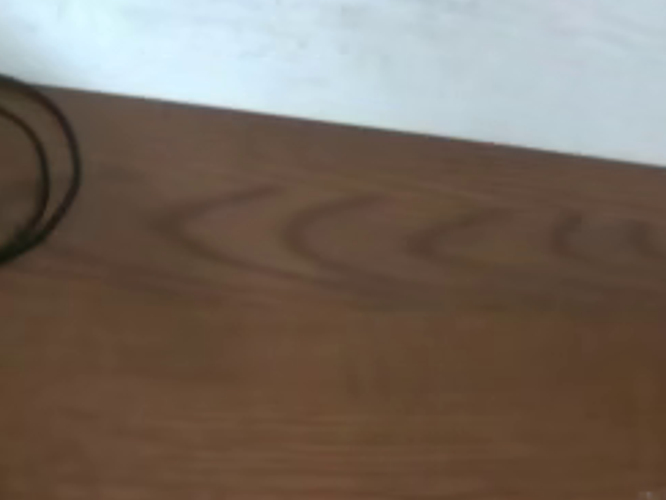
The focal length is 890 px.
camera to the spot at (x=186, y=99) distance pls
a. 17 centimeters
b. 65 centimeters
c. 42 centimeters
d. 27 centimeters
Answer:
b
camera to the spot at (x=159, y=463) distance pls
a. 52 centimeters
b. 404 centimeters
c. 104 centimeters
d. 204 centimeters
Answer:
a
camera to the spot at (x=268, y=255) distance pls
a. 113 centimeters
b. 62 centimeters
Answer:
b
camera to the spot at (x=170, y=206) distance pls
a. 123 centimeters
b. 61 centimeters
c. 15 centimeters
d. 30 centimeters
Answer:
b
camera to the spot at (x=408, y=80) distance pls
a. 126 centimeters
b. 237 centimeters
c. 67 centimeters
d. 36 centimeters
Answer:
c
